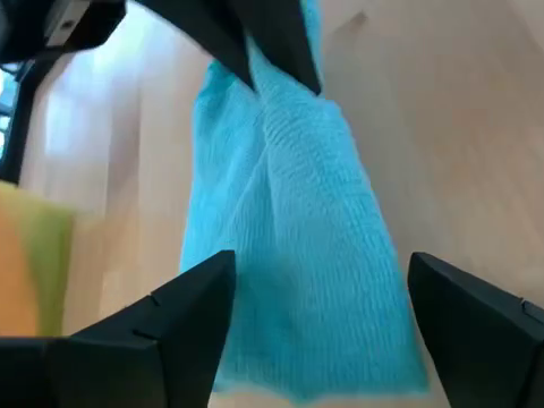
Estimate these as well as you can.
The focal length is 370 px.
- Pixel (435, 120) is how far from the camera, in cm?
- Estimated at 13.1 centimetres.
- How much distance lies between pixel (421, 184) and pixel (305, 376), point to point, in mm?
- My estimate is 76 millimetres.
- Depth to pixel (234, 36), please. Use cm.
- 12.5 centimetres from the camera.
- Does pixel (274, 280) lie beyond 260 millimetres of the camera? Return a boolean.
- false
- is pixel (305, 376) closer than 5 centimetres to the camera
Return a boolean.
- false
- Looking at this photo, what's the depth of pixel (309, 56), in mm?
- Close to 127 millimetres.
